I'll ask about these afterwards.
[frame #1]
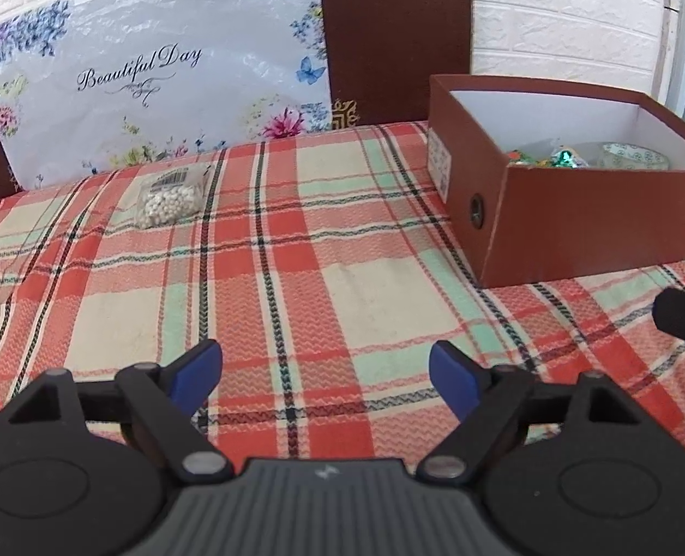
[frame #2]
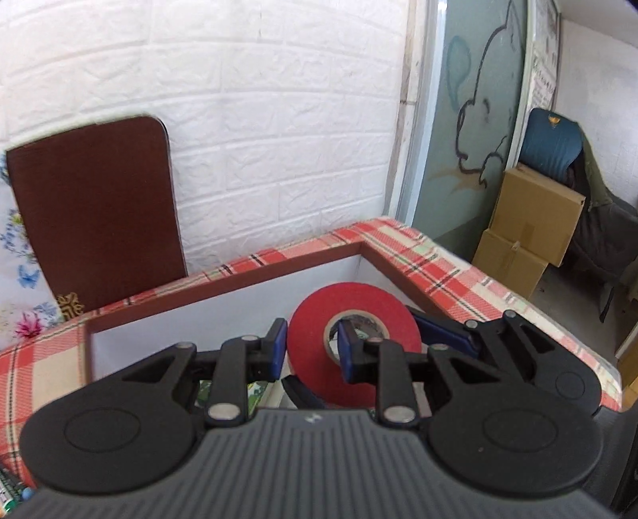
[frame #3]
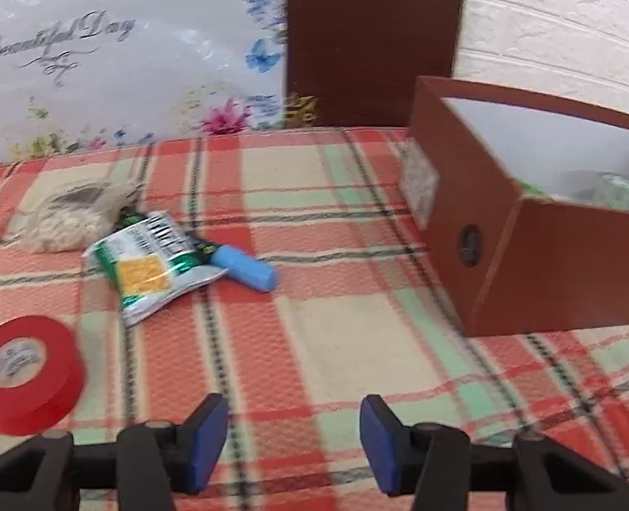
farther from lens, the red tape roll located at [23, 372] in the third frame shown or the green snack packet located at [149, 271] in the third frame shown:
green snack packet
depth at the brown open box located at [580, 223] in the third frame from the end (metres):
0.245
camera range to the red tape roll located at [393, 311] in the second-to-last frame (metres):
0.141
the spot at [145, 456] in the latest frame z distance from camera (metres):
0.079
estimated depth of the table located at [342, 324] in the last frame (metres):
0.271
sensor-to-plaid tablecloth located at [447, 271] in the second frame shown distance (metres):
0.446
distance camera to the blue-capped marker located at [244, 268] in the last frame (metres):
0.285
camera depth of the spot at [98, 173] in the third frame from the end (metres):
0.472
